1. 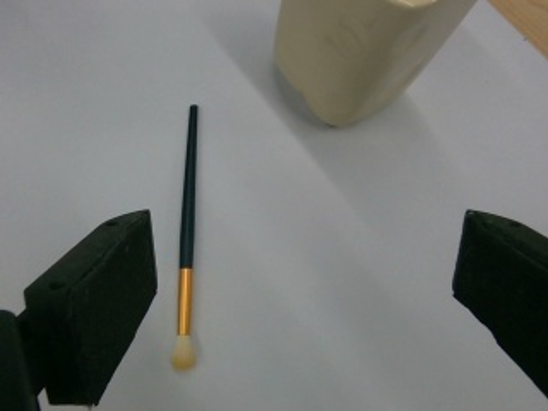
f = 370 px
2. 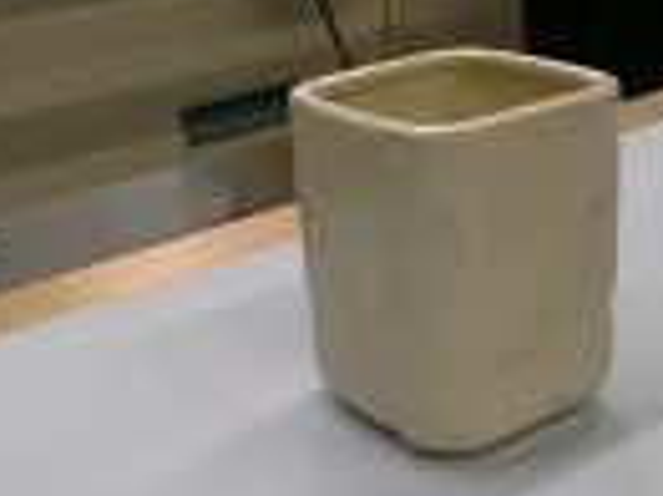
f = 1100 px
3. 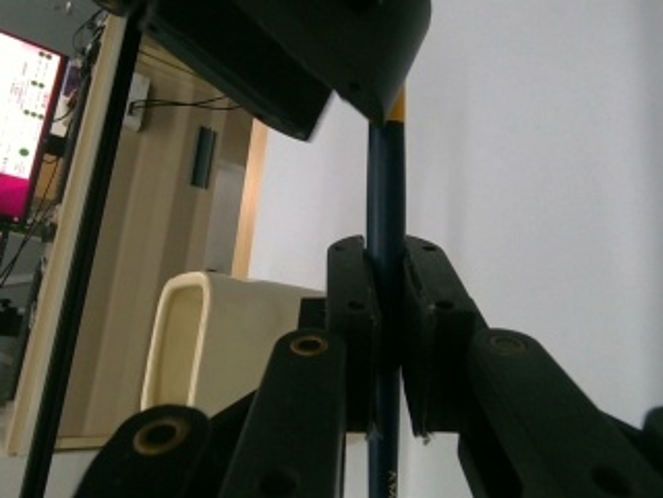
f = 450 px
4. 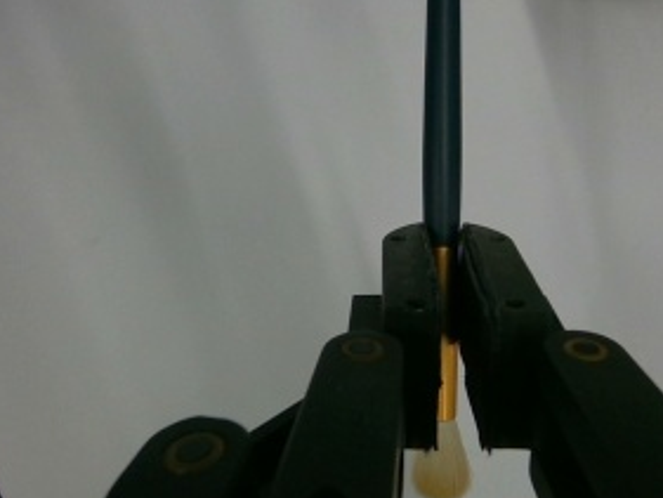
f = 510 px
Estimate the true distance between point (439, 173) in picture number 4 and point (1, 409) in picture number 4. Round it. About 0.22 metres
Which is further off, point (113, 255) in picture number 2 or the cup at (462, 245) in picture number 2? Point (113, 255) in picture number 2
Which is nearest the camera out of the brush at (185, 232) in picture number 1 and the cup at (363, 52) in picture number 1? The cup
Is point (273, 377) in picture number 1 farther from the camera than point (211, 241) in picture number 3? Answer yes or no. No
